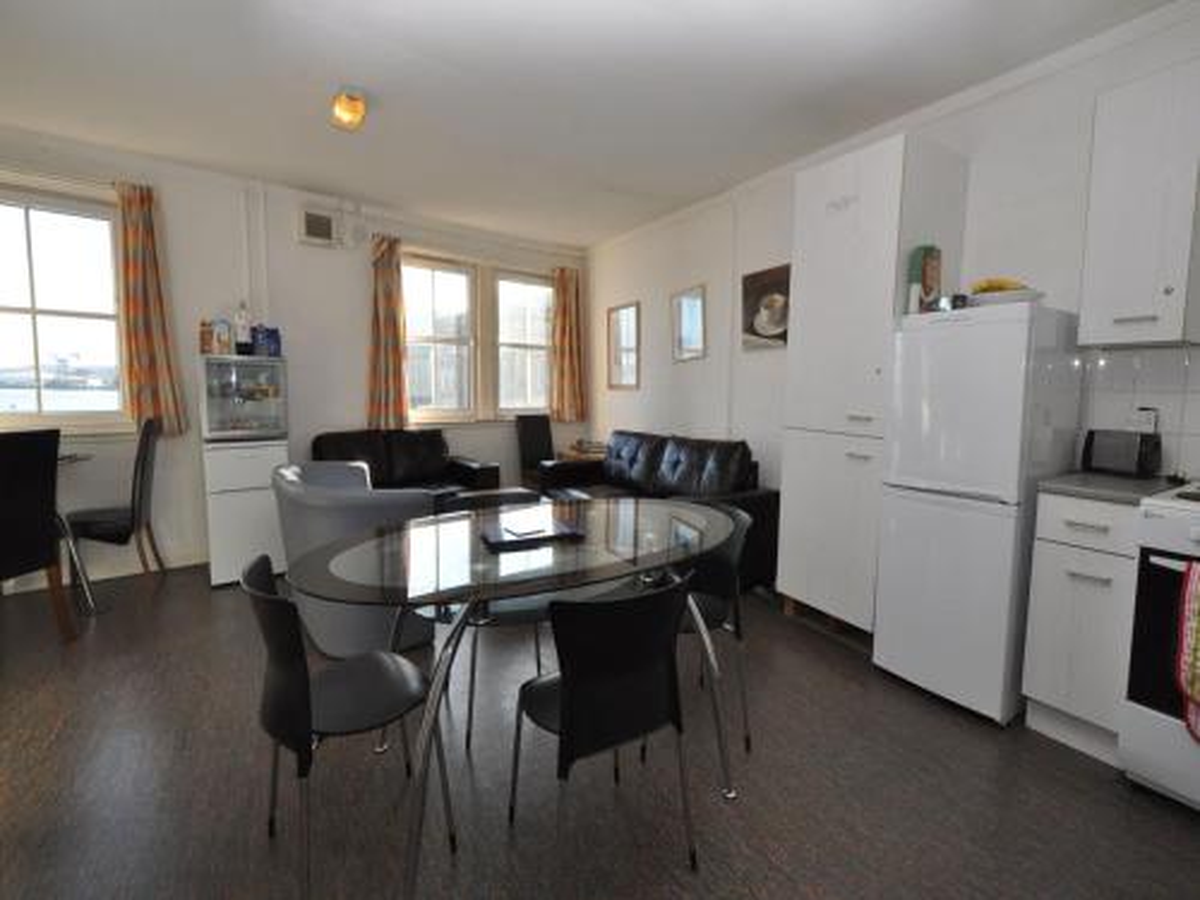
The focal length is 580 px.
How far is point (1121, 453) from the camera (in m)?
2.229
